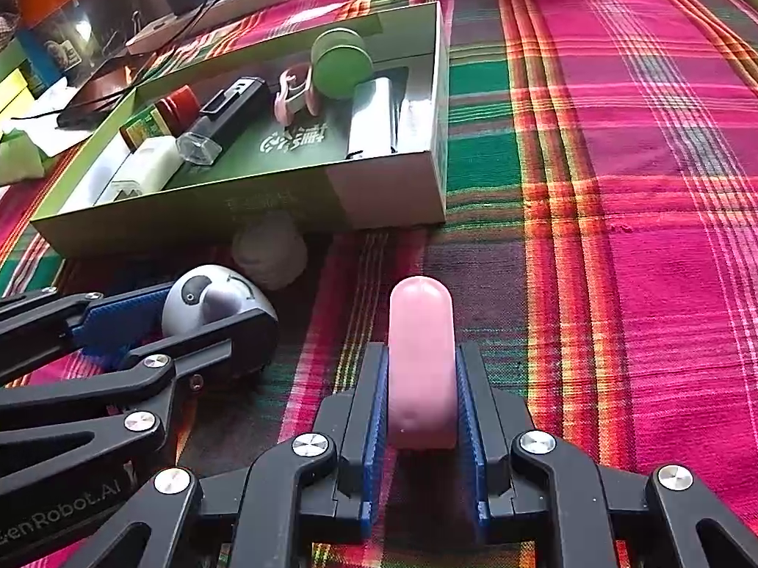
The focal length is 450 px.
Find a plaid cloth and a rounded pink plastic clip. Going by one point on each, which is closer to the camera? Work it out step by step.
Plaid cloth: at (682, 249), depth ≈ 14.1 cm
Rounded pink plastic clip: at (421, 339), depth ≈ 11.3 cm
Compare the depths: 11.3 < 14.1
Closer to the camera: rounded pink plastic clip
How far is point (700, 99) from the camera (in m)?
0.193
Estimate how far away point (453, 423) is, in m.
0.104
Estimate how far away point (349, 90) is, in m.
0.243
